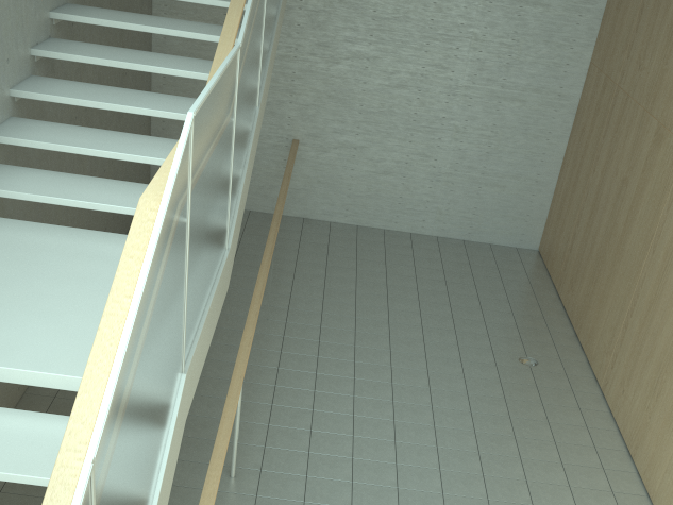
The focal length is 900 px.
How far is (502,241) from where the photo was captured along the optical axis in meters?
11.6

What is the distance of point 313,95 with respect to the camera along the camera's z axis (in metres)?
11.1

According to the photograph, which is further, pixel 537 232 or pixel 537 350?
pixel 537 232

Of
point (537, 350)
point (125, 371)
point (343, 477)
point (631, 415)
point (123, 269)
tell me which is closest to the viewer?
point (125, 371)

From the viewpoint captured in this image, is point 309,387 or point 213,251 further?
point 309,387

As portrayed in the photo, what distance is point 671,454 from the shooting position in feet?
20.8

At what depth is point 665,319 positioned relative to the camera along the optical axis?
707 cm

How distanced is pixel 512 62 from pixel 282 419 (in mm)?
5626

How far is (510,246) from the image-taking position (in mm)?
11600

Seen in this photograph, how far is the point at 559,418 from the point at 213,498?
4.04m

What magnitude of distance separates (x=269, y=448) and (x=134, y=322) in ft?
13.2

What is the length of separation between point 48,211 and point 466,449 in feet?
11.9

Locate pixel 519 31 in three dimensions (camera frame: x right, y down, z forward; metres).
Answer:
(1.92, -2.18, 10.88)

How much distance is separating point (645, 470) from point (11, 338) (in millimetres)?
4754

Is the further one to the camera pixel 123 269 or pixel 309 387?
pixel 309 387

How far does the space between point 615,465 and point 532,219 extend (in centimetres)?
497

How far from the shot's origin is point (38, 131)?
20.0 feet

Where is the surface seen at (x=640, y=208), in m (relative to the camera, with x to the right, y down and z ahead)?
(2.55, -0.32, 8.21)

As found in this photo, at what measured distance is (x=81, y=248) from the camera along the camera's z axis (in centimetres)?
520

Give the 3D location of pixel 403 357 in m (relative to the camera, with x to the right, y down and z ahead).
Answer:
(0.60, 0.90, 8.23)

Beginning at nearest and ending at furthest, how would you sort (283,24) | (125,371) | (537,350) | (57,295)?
(125,371) < (57,295) < (537,350) < (283,24)

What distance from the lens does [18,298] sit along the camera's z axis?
4476mm

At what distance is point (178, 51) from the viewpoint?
433 inches
